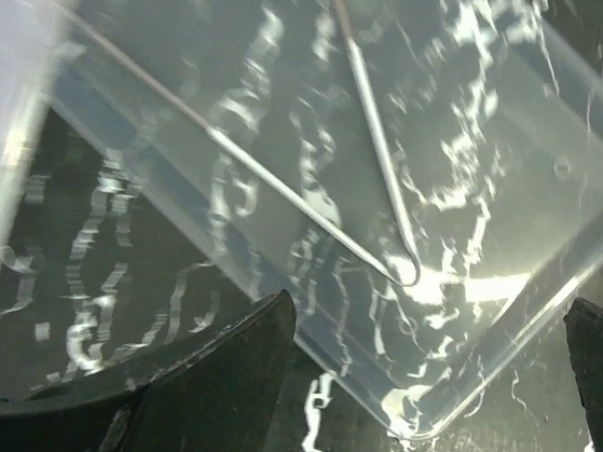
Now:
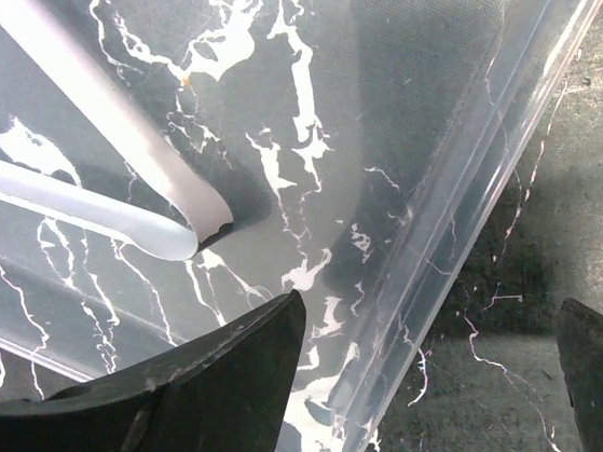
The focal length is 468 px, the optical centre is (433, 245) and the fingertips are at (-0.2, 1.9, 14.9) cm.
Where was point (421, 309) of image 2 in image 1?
[495, 359]
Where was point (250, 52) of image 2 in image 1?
[461, 205]
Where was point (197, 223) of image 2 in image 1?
[402, 275]
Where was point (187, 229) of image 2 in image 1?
[391, 276]
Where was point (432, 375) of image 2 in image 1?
[484, 402]
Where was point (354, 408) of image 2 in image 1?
[431, 411]
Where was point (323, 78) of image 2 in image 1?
[490, 229]
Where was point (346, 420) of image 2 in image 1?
[423, 418]
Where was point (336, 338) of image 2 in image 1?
[441, 362]
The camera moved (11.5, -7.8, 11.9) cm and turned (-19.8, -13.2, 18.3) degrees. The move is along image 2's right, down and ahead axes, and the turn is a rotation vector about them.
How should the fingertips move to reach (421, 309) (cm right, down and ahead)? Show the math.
In image 1: (495, 359)
Lens distortion: small
With the camera's turn undone = (495, 359) rotated by (19.8, 13.2, -18.3) degrees = (616, 154)
Disparity in x = 616 - 421 = 195 px
Pixels from centre = 616 - 433 = 183 px
Depth = (focal length · move right - pixels from centre · move ahead) / disparity = (468 · 11.5 - 183 · 11.9) / 195 = (5382 - 2177.7) / 195 = 3204.3 / 195 = 16.4 cm
Right of the camera = (x - centre x) · depth / focal length = (421 - 433) · 16.4 / 468 = -0.4 cm
Down from the camera = (y - centre y) · depth / focal length = (309 - 245) · 16.4 / 468 = 2.2 cm
From the fingertips = (right, down, depth) - fingertips = (-0.4, 2.2, 16.4) - (-0.2, 1.9, 14.9) = (-0.2, 0.3, 1.5) cm
If I closed now, would that point be between the fingertips? maybe
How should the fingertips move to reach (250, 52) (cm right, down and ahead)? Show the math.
In image 1: (461, 205)
Lens distortion: small
With the camera's turn undone = (461, 205) rotated by (19.8, 13.2, -18.3) degrees = (536, 0)
Disparity in x = 536 - 250 = 286 px
Pixels from centre = 536 - 433 = 103 px
Depth = (focal length · move right - pixels from centre · move ahead) / disparity = (468 · 11.5 - 103 · 11.9) / 286 = (5382 - 1225.7) / 286 = 4156.3 / 286 = 14.5 cm
Right of the camera = (x - centre x) · depth / focal length = (250 - 433) · 14.5 / 468 = -5.7 cm
Down from the camera = (y - centre y) · depth / focal length = (52 - 245) · 14.5 / 468 = -6.0 cm
From the fingertips = (right, down, depth) - fingertips = (-5.7, -6.0, 14.5) - (-0.2, 1.9, 14.9) = (-5.5, -7.9, -0.4) cm
If I closed now, would that point be between the fingertips? no
